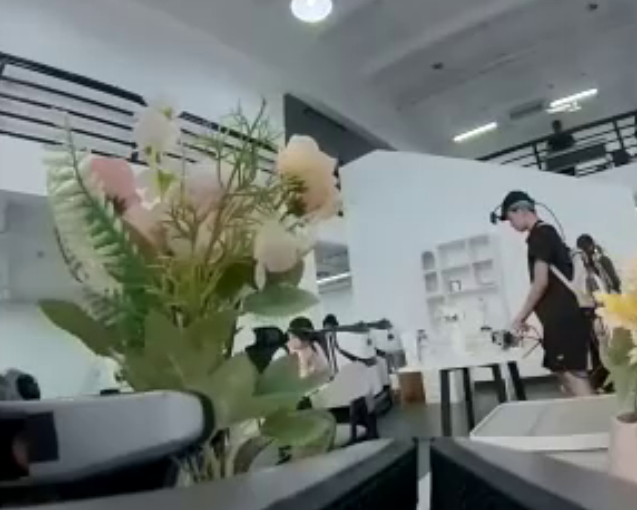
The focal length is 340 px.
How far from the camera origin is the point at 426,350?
1.830 m

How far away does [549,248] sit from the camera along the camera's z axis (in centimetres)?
165.8

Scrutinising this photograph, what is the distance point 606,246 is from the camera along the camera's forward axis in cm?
262.9

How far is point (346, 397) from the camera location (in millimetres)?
1786

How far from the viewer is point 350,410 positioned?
5.741ft

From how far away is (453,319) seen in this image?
2.001 metres

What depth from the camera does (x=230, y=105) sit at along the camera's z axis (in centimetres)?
434.5

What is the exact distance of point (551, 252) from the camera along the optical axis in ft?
5.398

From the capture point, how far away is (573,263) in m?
1.607
